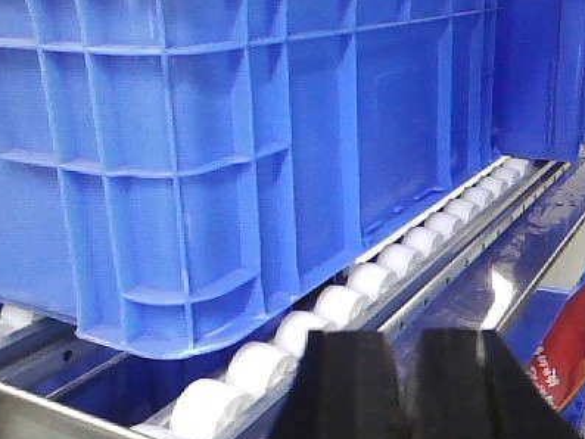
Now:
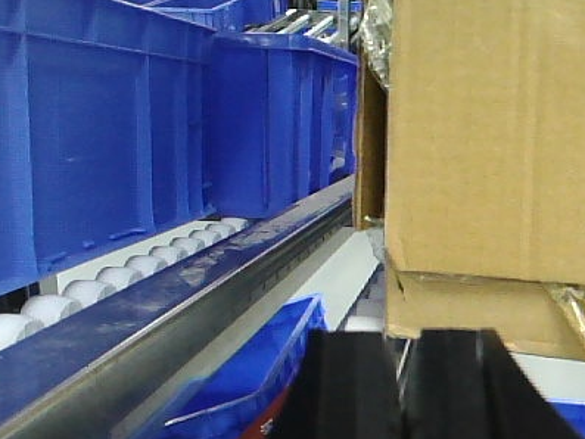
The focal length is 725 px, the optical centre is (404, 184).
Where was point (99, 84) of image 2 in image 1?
[410, 58]
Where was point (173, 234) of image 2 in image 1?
[464, 186]
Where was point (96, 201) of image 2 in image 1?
[404, 167]
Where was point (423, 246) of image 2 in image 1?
out of view
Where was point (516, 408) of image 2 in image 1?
on the gripper
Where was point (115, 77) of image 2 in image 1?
[423, 47]
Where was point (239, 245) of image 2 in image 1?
[538, 226]
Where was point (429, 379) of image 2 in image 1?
on the gripper
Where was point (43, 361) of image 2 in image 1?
hidden
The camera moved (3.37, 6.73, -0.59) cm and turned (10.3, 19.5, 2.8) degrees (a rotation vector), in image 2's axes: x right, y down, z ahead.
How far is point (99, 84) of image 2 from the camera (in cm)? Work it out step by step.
Match in image 1: (410, 58)
Lens distortion: small
Corrected for the turn = (410, 58) rotated by (-10.3, -19.5, -2.8) degrees = (152, 193)
Shift in y = 193 - 84 = 109 px
Pixels from centre = 193 - 184 = 9 px
Depth = (focal length * move down - pixels from centre * move ahead) / shift = (725 * 6.73 - 9 * (-0.59)) / 109 = (4879.25 - (-5.31)) / 109 = 4884.56 / 109 = 44.8 cm
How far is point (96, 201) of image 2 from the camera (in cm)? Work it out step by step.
Match in image 1: (404, 167)
Lens distortion: small
Corrected for the turn = (404, 167) rotated by (-10.3, -19.5, -2.8) degrees = (147, 309)
Shift in y = 309 - 201 = 108 px
Pixels from centre = 309 - 184 = 125 px
Depth = (focal length * move down - pixels from centre * move ahead) / shift = (725 * 6.73 - 125 * (-0.59)) / 108 = (4879.25 - (-73.75)) / 108 = 4953 / 108 = 45.9 cm
